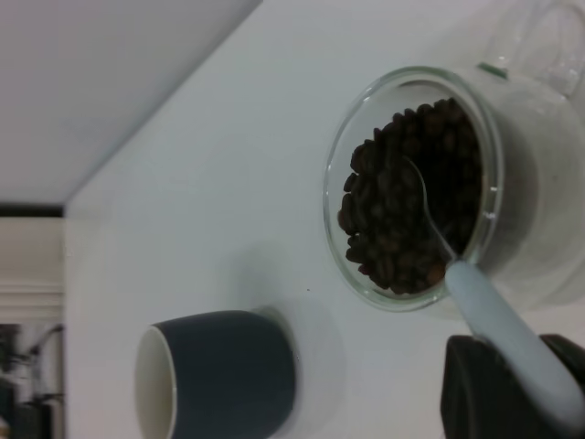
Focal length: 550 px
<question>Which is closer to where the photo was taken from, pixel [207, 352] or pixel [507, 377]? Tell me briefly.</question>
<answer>Pixel [507, 377], by the look of it.</answer>
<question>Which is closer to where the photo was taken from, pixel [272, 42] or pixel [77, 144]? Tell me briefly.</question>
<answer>Pixel [272, 42], by the look of it.</answer>
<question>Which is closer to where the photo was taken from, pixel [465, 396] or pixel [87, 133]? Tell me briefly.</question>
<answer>Pixel [465, 396], by the look of it.</answer>
